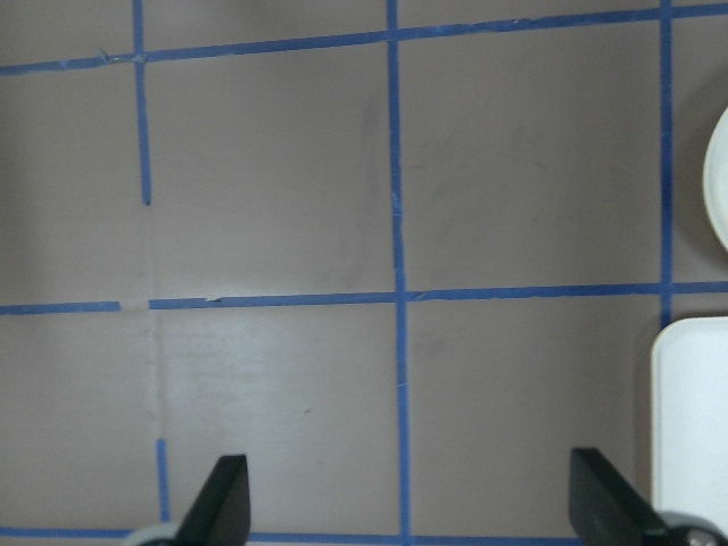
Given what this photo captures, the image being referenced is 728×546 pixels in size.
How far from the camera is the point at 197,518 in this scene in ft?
0.38

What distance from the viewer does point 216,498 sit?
0.12 meters

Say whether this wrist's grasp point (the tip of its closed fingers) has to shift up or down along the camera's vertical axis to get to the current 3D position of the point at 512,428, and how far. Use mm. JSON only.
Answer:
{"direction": "down", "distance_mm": 88}

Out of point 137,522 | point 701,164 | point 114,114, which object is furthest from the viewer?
point 137,522

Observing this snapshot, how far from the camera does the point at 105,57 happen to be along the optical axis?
0.51 metres

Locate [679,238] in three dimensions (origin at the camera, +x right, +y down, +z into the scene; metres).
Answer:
(0.280, -0.033, 0.469)

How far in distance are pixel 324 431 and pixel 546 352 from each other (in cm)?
22.6

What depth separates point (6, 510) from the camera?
1.847 ft

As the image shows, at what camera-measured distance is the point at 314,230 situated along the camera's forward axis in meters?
0.50

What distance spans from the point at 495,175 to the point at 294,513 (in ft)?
1.26

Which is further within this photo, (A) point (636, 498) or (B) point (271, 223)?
(B) point (271, 223)

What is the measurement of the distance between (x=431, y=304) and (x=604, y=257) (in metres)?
0.16

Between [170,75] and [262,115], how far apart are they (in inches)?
3.85

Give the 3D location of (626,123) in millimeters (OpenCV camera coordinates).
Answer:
(230, -134, 465)

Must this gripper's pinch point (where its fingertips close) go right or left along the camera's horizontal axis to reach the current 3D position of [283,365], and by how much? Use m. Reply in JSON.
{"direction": "left", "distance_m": 0.092}

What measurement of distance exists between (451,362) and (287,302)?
16.7 cm

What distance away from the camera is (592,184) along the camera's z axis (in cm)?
47.3

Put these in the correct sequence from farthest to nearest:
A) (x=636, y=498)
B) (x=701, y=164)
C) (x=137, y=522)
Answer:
(x=137, y=522), (x=701, y=164), (x=636, y=498)

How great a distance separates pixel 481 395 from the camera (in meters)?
0.50

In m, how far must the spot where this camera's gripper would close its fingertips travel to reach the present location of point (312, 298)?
0.36

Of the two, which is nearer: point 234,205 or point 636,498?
point 636,498

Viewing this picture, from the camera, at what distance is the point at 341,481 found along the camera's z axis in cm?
52.2

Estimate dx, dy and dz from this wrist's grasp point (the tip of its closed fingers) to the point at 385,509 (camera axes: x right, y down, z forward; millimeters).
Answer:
(7, 173, 360)

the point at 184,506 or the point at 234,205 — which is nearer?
the point at 234,205

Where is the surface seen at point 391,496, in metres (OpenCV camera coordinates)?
(0.026, 0.218, 0.518)

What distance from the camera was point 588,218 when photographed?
1.561ft

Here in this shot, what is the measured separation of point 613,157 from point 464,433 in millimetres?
288
